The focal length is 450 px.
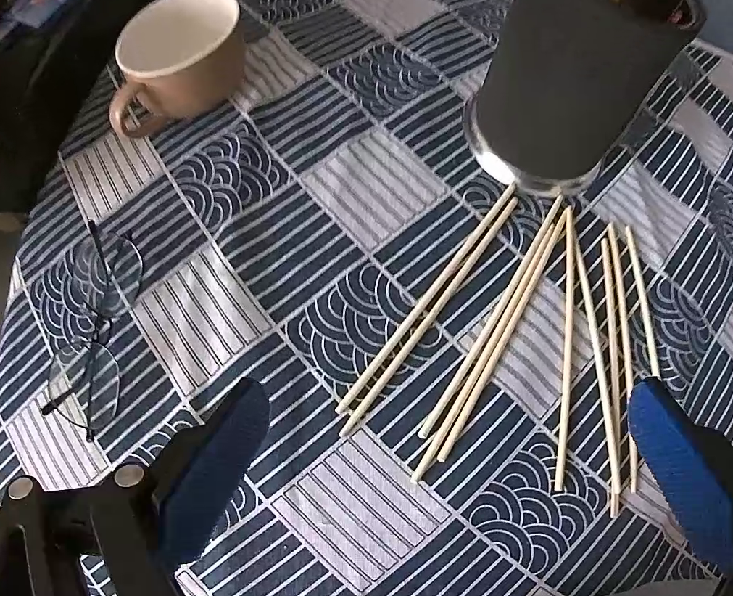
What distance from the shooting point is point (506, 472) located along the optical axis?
0.241 meters

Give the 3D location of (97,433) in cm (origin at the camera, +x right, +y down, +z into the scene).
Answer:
(-17.9, 8.9, 24.3)

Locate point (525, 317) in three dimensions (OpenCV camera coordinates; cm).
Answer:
(10.0, 1.3, 27.0)

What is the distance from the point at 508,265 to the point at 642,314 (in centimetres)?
10.6

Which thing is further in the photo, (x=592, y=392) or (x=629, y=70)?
(x=592, y=392)

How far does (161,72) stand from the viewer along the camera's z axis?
0.811 feet

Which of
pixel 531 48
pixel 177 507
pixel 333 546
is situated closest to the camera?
pixel 177 507

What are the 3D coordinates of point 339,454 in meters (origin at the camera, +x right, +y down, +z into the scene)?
(-0.018, 0.089, 0.246)

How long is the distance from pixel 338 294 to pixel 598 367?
0.174 metres

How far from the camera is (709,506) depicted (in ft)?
0.193

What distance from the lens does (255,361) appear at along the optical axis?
0.853ft

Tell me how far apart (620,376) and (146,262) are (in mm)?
328

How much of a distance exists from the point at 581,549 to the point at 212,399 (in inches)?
9.58

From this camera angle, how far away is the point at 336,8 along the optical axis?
0.358 m

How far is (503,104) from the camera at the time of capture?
0.849ft

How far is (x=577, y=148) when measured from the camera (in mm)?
254

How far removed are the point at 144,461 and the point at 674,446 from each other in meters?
0.271

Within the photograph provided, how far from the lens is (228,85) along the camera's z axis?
0.305m

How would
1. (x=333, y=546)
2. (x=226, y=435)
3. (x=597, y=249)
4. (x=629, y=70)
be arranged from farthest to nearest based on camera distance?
(x=597, y=249)
(x=333, y=546)
(x=629, y=70)
(x=226, y=435)

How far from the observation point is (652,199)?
300 millimetres

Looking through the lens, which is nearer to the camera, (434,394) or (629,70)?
(629,70)

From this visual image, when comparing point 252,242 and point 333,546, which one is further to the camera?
point 252,242

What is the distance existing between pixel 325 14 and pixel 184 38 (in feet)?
0.463
